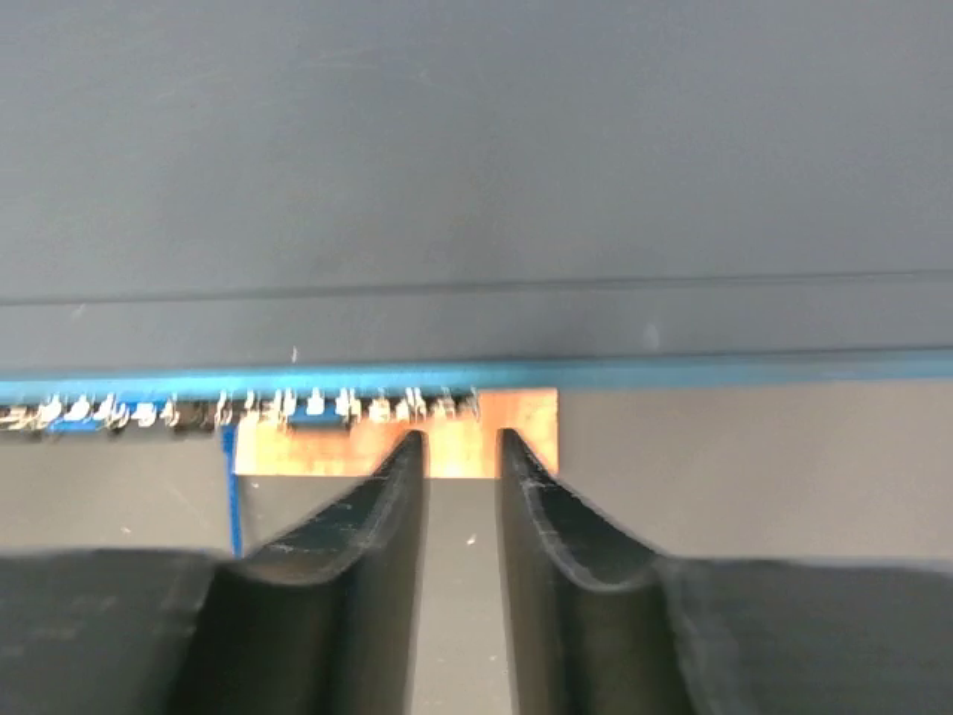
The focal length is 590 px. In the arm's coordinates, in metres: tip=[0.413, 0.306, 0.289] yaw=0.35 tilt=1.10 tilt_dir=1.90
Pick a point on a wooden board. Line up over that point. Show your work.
Wooden board: pixel (462, 443)
Where the gripper would land: (454, 478)
Error right in the picture ~ 0.005 m
Error up in the picture ~ 0.024 m
Picture right, in the arm's axes = (cos(yaw), sin(yaw)) = (cos(0.35), sin(0.35)) = (0.939, 0.343)
Picture up, in the arm's axes = (-sin(yaw), cos(yaw)) = (-0.343, 0.939)
Move = error right * picture right + error up * picture up = 0.005 * (0.939, 0.343) + 0.024 * (-0.343, 0.939) = (-0.004, 0.024) m
New position = tip + move = (0.413, 0.306) + (-0.004, 0.024) = (0.409, 0.330) m
Distance to move = sqrt((-0.004)**2 + 0.024**2) = 0.024 m
Lined up to begin with (within 0.02 m)? 0.024 >= 0.02, so no
